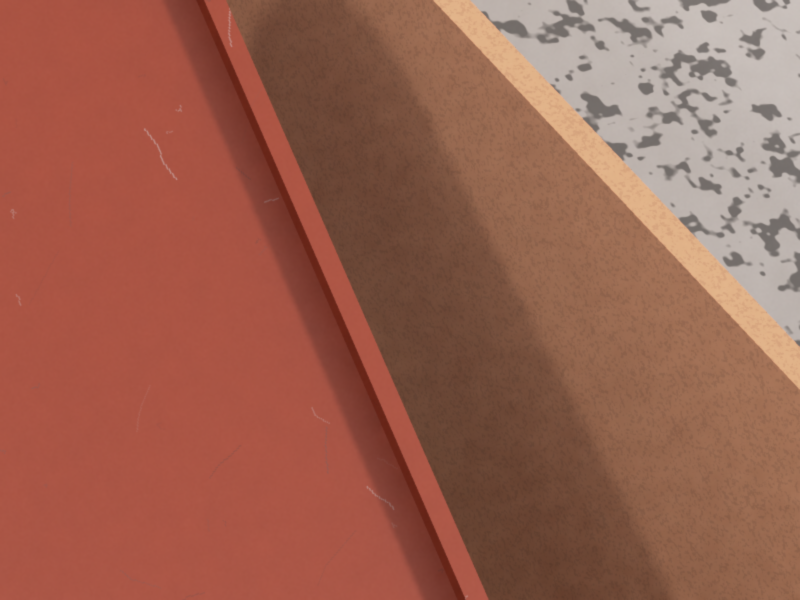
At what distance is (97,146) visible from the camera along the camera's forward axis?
448 millimetres

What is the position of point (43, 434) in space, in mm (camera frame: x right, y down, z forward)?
(-59, 22, 436)

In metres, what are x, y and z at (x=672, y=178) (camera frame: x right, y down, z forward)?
(0.081, -0.036, 0.780)

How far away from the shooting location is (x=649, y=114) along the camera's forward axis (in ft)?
2.611

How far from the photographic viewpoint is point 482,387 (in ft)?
1.702

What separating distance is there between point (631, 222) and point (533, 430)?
0.065 metres

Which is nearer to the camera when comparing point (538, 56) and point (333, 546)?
point (333, 546)

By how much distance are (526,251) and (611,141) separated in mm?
301

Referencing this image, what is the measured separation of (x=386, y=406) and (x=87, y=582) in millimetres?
57

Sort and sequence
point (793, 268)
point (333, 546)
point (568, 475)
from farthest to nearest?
point (793, 268), point (568, 475), point (333, 546)

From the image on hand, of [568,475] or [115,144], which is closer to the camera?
[115,144]

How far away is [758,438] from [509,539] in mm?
91

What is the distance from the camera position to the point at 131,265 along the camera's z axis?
1.456 ft

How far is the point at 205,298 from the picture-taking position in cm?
44.4

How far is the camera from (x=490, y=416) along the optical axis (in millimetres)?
520

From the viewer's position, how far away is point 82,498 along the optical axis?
43.4 centimetres

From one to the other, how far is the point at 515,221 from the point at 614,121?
1.011ft

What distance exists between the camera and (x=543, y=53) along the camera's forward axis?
80.4cm

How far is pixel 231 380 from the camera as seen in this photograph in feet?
1.446

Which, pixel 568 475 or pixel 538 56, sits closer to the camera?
pixel 568 475

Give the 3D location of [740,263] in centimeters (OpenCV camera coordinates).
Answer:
(9.9, -1.1, 76.3)

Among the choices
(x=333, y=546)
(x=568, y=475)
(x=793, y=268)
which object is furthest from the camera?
(x=793, y=268)

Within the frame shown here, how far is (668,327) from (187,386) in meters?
0.086
